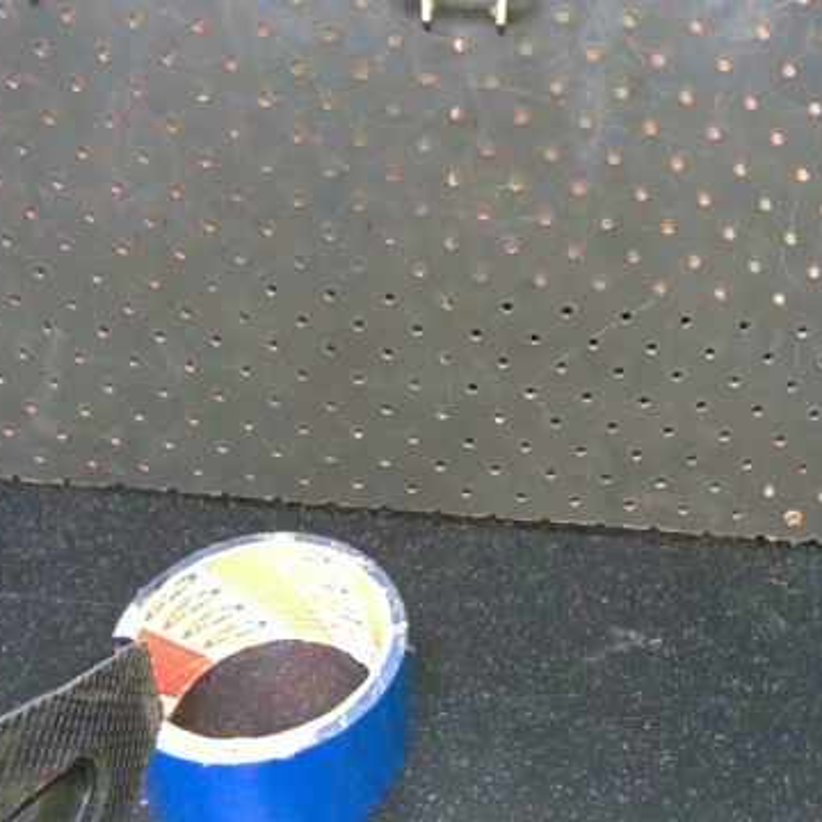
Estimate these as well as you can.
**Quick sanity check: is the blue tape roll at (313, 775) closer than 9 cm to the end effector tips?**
No.

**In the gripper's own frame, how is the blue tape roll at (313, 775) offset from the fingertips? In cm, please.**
5.5 left / 11.1 down / 6.1 forward

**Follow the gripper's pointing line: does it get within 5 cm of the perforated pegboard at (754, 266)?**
No.

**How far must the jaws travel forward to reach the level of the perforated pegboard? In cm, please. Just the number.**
23.2

